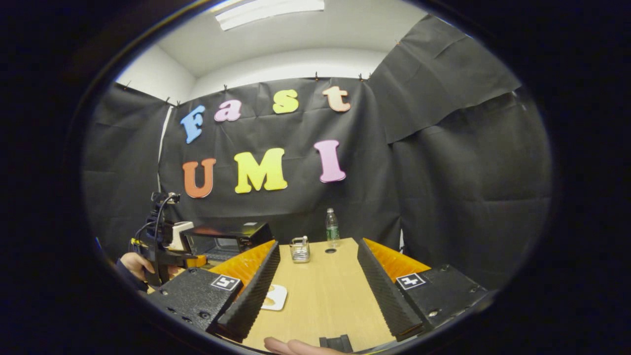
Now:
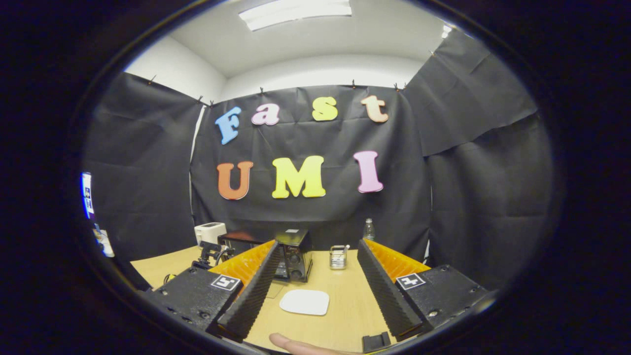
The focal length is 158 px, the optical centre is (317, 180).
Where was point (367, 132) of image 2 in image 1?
[328, 122]
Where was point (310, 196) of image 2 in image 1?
[272, 189]
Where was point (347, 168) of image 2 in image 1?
[308, 158]
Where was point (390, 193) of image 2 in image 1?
[354, 181]
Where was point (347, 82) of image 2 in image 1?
[310, 74]
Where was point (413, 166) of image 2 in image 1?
[378, 154]
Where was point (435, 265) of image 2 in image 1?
[411, 254]
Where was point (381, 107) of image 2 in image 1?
[343, 97]
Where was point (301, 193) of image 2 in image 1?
[263, 186]
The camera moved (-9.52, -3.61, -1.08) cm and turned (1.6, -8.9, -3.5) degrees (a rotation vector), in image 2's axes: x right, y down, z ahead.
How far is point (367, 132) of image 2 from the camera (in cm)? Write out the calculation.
Match in image 1: (328, 122)
Lens distortion: too large to triangulate
Depth by eye ≈ 107.4 cm
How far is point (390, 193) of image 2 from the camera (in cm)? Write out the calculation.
Match in image 1: (354, 181)
Lens distortion: small
Without the rotation = (354, 181) rotated by (-1.6, 8.9, 3.5) degrees = (381, 189)
Disparity in x = 381 − 390 = -9 px, too small to triangulate
Depth by eye ≈ 97.6 cm
